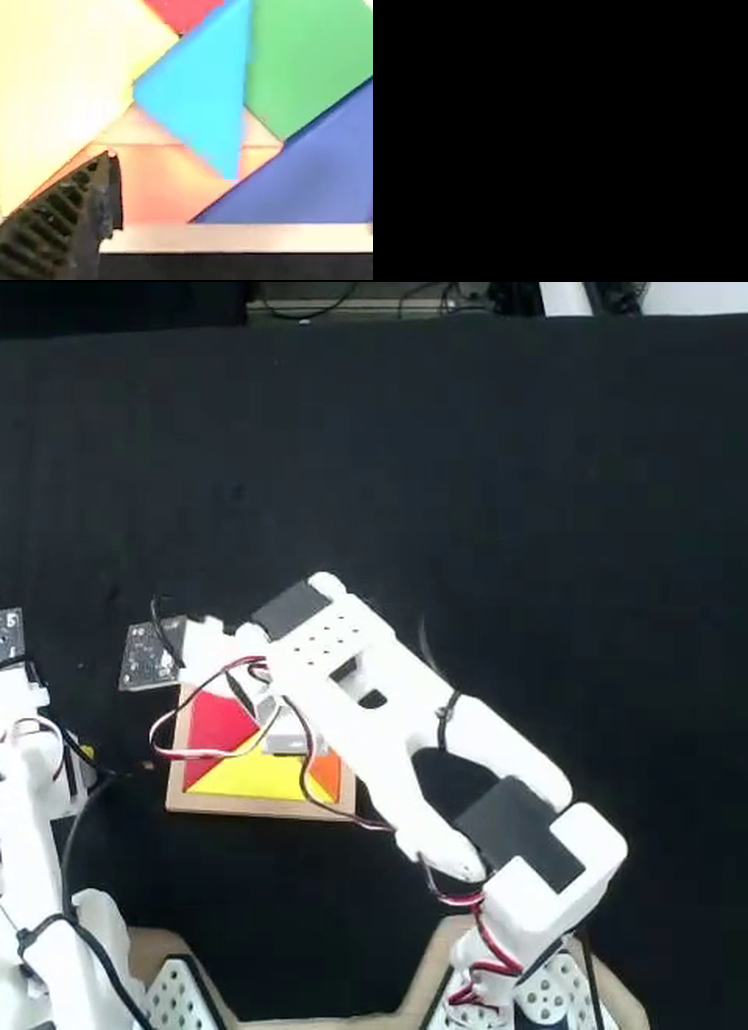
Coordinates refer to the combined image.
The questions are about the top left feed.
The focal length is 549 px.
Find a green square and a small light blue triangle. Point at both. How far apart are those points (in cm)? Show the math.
Green square: at (319, 43), depth ≈ 12.8 cm
Small light blue triangle: at (201, 84), depth ≈ 12.4 cm
Offset across the image ≈ 2.9 cm
Depth offset = 12.8 - 12.4 = 0.4 cm
Straight-line distance = sqrt(offset across the image^2 + depth offset^2) = sqrt(2.9^2 + 0.4^2) = 2.9 cm
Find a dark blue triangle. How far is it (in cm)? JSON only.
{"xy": [316, 172], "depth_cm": 14.7}
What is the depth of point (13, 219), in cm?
10.2
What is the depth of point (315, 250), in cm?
16.0
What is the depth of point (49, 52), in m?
0.13
